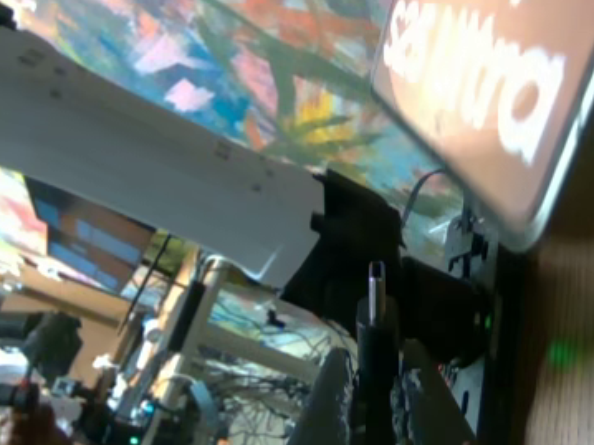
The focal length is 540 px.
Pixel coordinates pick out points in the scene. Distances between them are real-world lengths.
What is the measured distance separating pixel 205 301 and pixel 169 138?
4.684ft

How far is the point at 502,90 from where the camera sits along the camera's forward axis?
0.062m

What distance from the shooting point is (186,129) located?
0.296m

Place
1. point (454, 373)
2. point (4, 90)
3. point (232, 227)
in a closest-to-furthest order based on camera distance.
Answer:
point (4, 90) → point (232, 227) → point (454, 373)

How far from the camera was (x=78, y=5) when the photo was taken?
3.801ft

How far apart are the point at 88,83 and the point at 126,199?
61 mm

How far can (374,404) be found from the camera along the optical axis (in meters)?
0.078

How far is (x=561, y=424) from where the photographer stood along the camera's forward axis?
0.301 m

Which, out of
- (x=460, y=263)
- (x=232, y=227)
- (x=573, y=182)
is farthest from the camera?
(x=460, y=263)

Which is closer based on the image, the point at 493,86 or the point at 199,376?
the point at 493,86

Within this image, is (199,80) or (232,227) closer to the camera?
(232,227)

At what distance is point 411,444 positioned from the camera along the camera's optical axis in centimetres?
6.6

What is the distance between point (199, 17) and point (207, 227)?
883mm

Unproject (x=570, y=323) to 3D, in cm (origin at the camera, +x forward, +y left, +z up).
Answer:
(32.4, -17.2, -6.4)

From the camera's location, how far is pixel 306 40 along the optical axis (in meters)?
1.017

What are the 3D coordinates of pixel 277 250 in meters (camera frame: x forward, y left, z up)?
(0.302, 0.010, -0.015)

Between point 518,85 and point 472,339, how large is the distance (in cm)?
32.1

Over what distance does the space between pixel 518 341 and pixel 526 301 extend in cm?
3.0

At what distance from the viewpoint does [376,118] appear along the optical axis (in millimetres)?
1145

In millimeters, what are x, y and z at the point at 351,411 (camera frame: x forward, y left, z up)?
(76, -8, -26)

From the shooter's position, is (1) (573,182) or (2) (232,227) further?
(2) (232,227)

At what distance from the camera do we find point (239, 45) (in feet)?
3.598

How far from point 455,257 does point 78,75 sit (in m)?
0.286
